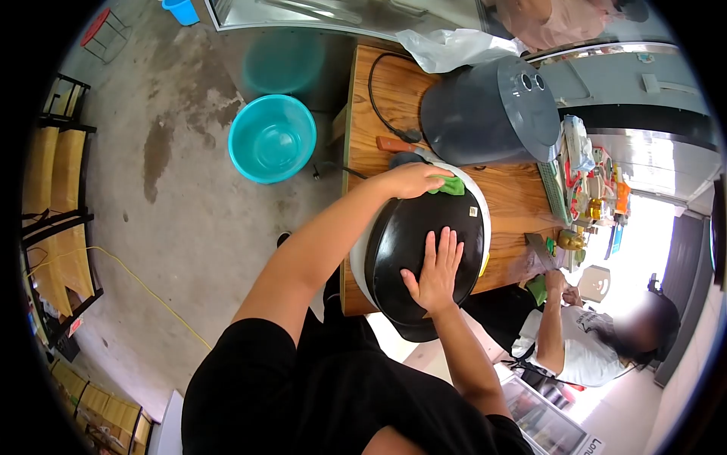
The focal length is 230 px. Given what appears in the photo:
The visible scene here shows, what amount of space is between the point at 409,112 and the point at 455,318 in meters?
0.48

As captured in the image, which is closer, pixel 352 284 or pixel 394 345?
pixel 352 284

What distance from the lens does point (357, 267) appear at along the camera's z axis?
507 millimetres

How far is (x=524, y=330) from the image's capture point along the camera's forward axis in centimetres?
67.0

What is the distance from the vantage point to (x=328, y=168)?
1.15m

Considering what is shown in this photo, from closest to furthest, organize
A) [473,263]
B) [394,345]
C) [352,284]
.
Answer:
[352,284]
[473,263]
[394,345]

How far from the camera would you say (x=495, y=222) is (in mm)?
702

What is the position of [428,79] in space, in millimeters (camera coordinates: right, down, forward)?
(143, -409, 509)

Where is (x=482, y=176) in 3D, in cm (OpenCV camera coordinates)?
(32.4, -17.1, 63.2)

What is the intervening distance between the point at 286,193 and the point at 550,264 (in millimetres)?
1263

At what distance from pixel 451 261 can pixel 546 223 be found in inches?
27.97

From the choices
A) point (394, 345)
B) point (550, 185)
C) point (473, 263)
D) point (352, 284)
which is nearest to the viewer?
point (352, 284)

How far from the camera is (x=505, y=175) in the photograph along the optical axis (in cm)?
67.4

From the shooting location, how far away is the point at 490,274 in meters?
0.72

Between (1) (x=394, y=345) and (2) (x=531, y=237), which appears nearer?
(2) (x=531, y=237)

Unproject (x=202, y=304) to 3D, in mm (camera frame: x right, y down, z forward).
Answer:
(-1141, 471, 1175)

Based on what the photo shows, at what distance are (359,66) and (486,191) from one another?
0.51 meters

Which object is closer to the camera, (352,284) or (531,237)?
(352,284)

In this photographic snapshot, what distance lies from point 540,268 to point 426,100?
88.4cm

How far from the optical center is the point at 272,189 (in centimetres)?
107.4

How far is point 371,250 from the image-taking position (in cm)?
42.8

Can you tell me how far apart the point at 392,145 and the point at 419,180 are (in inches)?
7.04

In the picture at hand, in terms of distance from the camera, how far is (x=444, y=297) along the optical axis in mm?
425
